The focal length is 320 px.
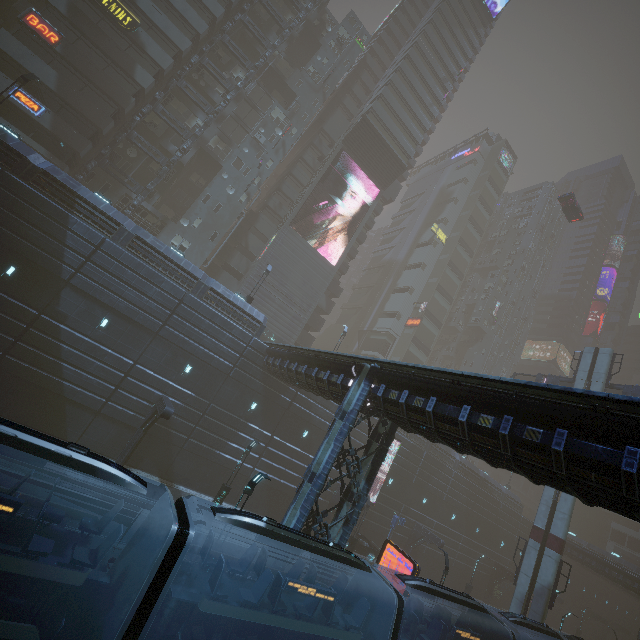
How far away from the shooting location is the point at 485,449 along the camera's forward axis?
394 inches

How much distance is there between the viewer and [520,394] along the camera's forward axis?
930cm

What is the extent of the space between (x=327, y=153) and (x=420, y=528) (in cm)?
4876

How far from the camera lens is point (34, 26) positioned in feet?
86.8

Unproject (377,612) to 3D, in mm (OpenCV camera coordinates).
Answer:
(1974, 10040, 10984)

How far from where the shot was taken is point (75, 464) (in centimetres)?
695

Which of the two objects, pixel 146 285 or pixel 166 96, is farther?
pixel 166 96

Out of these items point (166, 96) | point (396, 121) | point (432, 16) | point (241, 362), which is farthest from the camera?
point (432, 16)

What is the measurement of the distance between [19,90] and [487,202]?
2991 inches

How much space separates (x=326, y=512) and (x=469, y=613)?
8.99m

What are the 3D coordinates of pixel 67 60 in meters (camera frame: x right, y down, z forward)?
(-21.76, -22.36, 27.58)

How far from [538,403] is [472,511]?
133 feet

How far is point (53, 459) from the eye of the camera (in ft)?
22.2

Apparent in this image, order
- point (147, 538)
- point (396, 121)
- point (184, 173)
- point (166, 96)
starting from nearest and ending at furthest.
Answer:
1. point (147, 538)
2. point (166, 96)
3. point (184, 173)
4. point (396, 121)

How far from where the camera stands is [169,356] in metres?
23.0

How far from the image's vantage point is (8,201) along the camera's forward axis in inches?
729

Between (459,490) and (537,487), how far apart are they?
180 ft

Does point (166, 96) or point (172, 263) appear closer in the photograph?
point (172, 263)

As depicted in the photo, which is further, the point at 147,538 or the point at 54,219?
the point at 54,219

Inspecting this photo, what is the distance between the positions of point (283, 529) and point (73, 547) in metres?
5.19

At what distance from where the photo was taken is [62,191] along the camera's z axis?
20.2 m

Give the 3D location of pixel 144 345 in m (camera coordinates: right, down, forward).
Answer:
(-12.16, 1.77, 22.17)

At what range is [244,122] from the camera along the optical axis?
38344 mm
